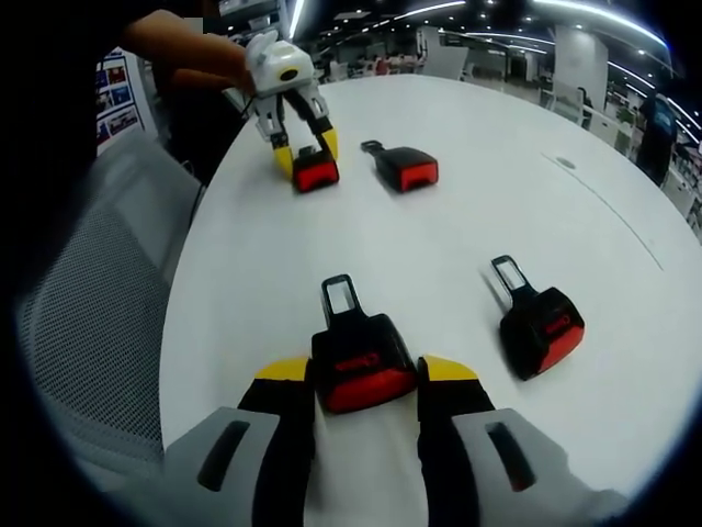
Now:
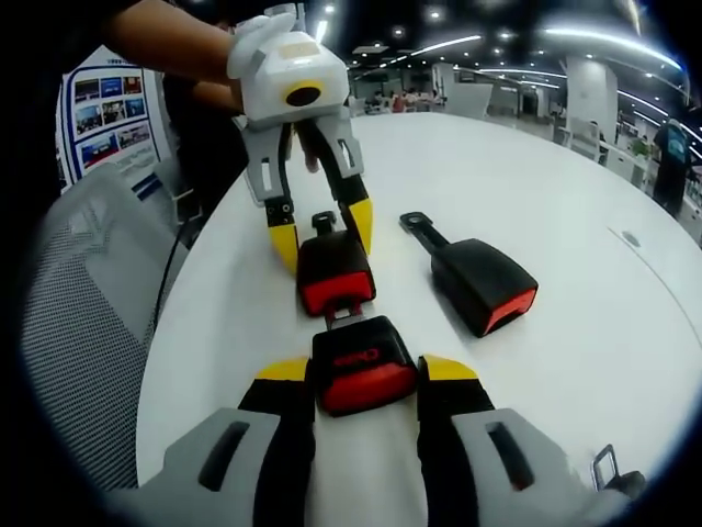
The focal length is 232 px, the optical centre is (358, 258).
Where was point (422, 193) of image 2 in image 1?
[381, 132]
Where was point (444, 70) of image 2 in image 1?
[429, 34]
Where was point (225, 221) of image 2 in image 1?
[233, 164]
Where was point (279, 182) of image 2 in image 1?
[278, 125]
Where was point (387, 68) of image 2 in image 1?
[370, 32]
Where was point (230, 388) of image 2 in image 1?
[250, 236]
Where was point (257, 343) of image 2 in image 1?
[268, 212]
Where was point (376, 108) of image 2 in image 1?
[359, 71]
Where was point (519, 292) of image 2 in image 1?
[423, 165]
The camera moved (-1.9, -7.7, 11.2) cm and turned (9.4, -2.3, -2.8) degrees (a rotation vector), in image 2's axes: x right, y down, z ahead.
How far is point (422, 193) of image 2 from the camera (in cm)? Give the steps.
Same point in image 1: (381, 132)
Lens distortion: too large to triangulate
Depth by eye ~ 30.1 cm
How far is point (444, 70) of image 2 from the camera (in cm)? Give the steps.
Same point in image 1: (429, 34)
Lens distortion: too large to triangulate
Depth by eye ~ 413.6 cm
